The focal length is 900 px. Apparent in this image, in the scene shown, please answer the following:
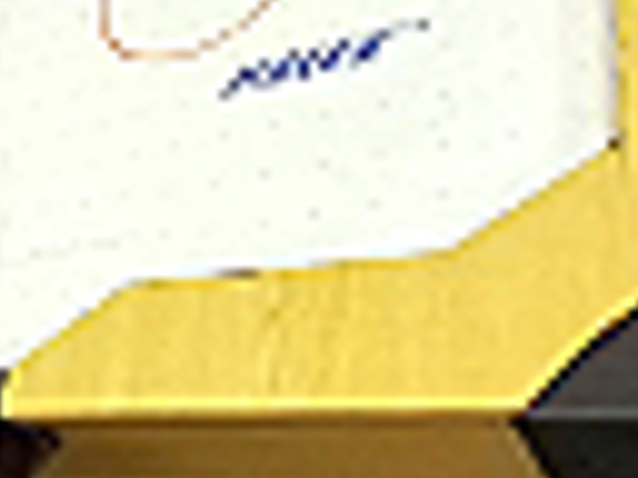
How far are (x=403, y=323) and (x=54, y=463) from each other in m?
0.221

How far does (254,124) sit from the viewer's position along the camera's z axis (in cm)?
42.8

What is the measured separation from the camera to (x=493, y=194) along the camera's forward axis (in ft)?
1.191

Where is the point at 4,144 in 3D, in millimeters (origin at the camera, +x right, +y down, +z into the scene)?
(-178, -56, 498)

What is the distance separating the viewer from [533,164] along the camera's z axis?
0.364 meters

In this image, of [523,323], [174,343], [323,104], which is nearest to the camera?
[523,323]

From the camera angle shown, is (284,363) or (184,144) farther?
(184,144)

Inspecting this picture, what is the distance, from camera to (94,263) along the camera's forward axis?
425mm

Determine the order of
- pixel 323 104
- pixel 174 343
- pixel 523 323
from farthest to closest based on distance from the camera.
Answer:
pixel 323 104 → pixel 174 343 → pixel 523 323

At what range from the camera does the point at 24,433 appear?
1.339 feet

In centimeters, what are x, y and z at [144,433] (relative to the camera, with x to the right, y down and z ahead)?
(-7.6, 8.6, 38.8)

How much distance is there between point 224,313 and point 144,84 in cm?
15.8

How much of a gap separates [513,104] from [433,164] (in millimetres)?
37

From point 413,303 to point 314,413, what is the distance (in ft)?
0.178

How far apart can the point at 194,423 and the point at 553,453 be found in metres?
0.133

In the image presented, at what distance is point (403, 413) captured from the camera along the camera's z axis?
1.071 ft

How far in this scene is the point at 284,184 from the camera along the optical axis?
405mm

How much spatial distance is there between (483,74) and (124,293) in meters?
0.178

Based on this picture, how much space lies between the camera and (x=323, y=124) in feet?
1.351

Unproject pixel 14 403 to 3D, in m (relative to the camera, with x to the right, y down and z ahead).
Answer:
(-0.138, 0.075, 0.392)

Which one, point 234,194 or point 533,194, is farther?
point 234,194

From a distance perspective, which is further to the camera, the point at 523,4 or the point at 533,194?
the point at 523,4

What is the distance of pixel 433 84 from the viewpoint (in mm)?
399
